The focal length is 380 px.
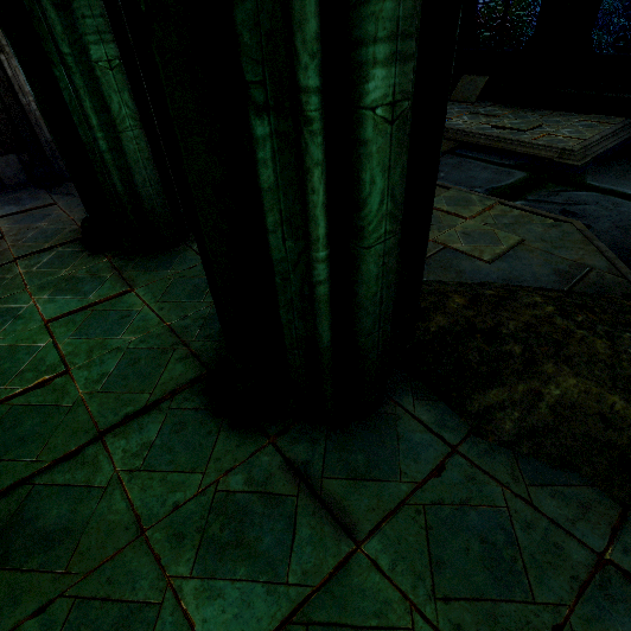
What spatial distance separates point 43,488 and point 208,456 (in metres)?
0.96

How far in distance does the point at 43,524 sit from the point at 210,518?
0.93 metres

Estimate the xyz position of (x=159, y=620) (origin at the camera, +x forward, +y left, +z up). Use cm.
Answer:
(169, 70, -138)

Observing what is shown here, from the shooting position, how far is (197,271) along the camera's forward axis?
4.09 metres

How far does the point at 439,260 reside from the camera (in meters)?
4.30

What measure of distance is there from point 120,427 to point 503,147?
8578 mm

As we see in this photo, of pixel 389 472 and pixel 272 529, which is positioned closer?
pixel 272 529

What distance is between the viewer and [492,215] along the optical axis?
5157mm

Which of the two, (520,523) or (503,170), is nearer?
(520,523)

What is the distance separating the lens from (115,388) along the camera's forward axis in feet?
9.16

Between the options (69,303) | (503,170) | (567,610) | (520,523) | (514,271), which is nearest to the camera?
(567,610)

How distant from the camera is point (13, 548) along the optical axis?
78.6 inches

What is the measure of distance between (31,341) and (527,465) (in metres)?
3.87

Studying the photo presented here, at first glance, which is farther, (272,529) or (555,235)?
(555,235)

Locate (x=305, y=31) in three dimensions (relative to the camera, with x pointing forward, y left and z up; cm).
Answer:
(119, 3, 87)

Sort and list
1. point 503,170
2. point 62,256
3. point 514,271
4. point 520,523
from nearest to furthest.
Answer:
point 520,523
point 514,271
point 62,256
point 503,170

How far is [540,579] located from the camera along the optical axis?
1715mm

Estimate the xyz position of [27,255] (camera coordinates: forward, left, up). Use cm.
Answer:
(456, 336, 70)

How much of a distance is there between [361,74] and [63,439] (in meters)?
2.70

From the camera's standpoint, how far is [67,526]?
81.5 inches

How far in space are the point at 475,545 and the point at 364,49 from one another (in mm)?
2192

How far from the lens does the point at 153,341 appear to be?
3181 mm

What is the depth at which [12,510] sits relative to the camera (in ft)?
7.08
